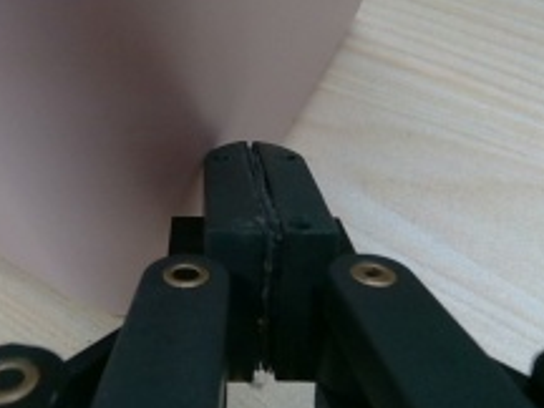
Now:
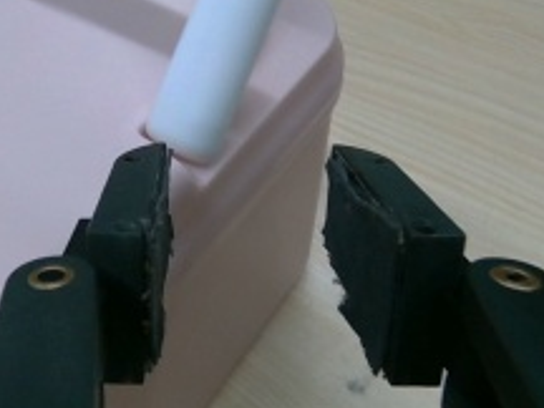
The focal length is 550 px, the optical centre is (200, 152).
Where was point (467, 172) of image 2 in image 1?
[487, 68]
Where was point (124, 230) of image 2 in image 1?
on the gripper
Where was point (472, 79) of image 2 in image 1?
out of view
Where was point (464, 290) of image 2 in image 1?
on the gripper
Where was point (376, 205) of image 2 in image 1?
on the gripper
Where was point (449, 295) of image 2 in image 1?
on the gripper
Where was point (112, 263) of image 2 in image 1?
on the gripper
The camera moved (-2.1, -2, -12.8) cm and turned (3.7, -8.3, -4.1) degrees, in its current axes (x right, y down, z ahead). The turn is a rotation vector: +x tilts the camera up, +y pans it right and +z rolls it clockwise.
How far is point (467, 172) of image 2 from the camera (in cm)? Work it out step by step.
Match in image 1: (487, 68)
Lens distortion: small
With the camera's turn undone = (487, 68) rotated by (-3.7, 8.3, 4.1) degrees = (600, 123)
Shift in x = 600 − 467 = 133 px
Pixels from centre = 600 − 200 = 400 px
Depth = (focal length × move right − pixels from centre × move ahead) ÷ shift = (550 × (-2.1) − 400 × (-12.8)) ÷ 133 = (-1155 − (-5120)) ÷ 133 = 3965 ÷ 133 = 29.8 cm
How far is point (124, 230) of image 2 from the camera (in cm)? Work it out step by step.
Match in image 1: it moves with the camera, so can't triangulate
Estimated depth ≈ 7.3 cm
